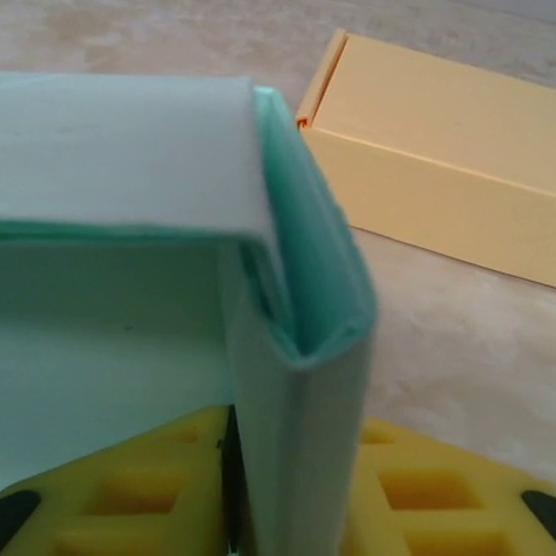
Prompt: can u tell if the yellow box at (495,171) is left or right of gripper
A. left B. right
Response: B

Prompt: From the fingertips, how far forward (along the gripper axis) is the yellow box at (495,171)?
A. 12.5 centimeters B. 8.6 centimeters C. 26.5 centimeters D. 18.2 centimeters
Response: A

